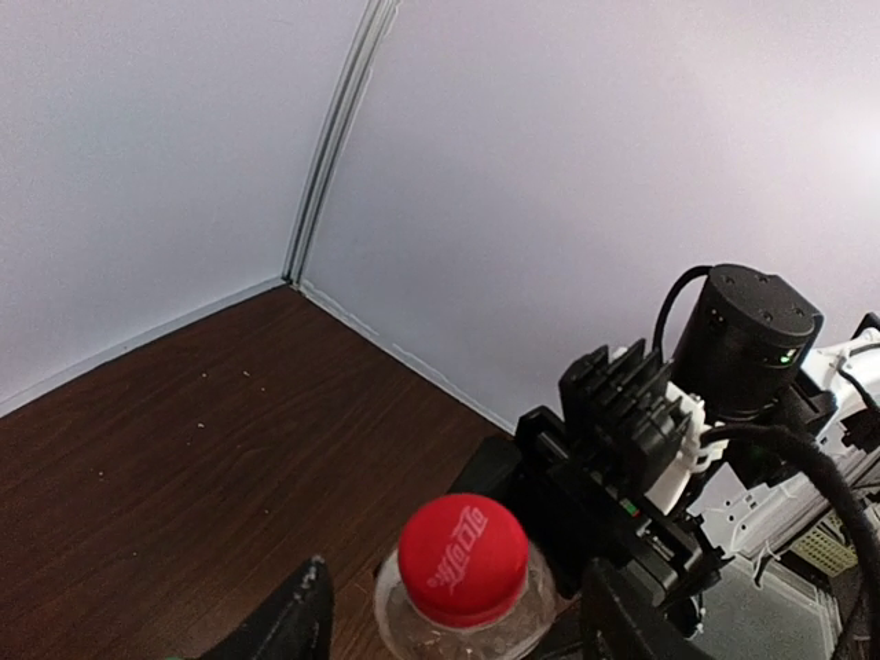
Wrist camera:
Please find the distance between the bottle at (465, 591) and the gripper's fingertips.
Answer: 0.7 centimetres
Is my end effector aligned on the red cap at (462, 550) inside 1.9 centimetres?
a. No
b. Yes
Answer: b. Yes
